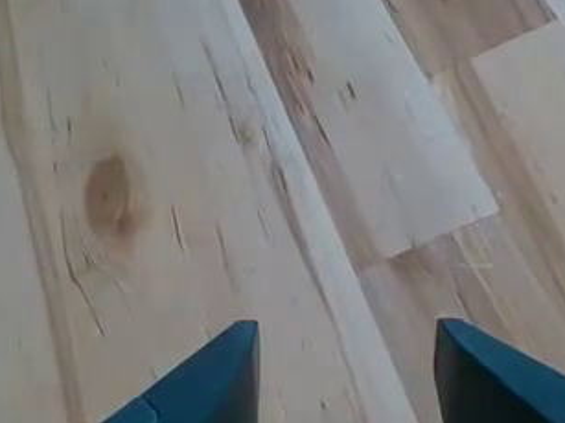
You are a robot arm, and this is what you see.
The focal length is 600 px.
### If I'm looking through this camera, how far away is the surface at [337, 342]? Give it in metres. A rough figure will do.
It's 0.16 m away.

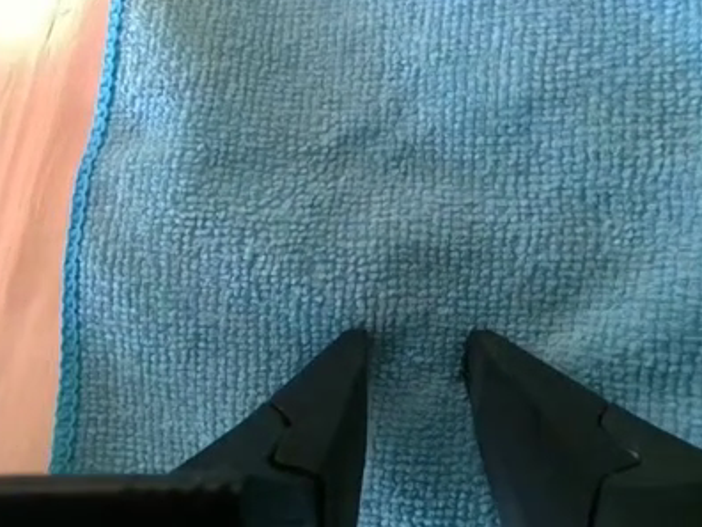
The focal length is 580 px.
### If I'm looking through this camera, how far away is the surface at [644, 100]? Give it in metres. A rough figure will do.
It's 0.10 m away.

